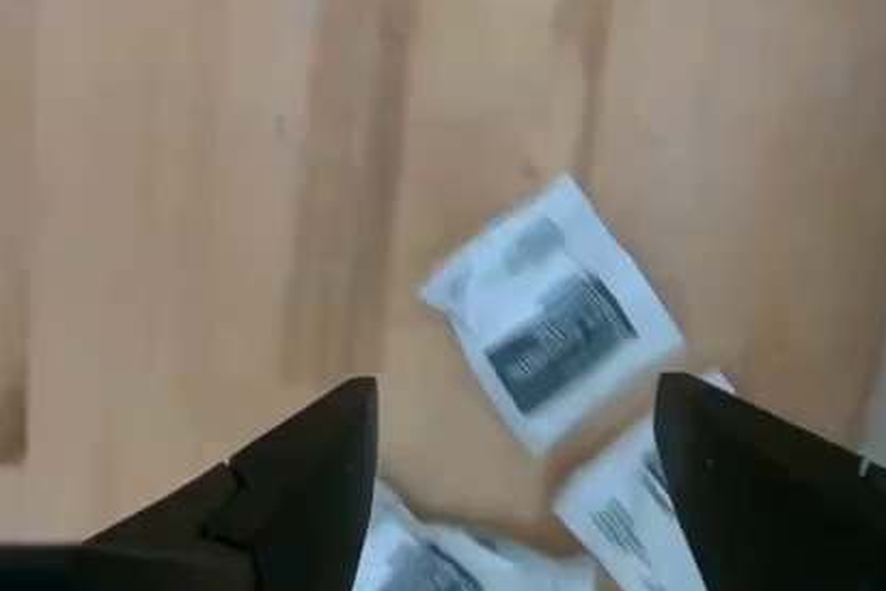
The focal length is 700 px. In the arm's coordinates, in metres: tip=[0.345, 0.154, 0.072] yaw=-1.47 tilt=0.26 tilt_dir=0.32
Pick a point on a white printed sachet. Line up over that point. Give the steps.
White printed sachet: at (542, 292)
Spot straight below the gripper: (503, 327)
Error right in the image ~ 0.009 m
Error up in the image ~ 0.009 m
Image right, in the arm's axes = (cos(yaw), sin(yaw)) = (cos(-1.47), sin(-1.47)) = (0.101, -0.995)
Image up, in the arm's axes = (-sin(yaw), cos(yaw)) = (0.995, 0.101)
Move = error right * image right + error up * image up = 0.009 * (0.101, -0.995) + 0.009 * (0.995, 0.101) = (0.010, -0.008) m
New position = tip + move = (0.345, 0.154) + (0.010, -0.008) = (0.355, 0.146) m
Distance to move = sqrt(0.010**2 + (-0.008)**2) = 0.013 m
Already lined up (within 0.02 m)? 0.013 < 0.02, so yes
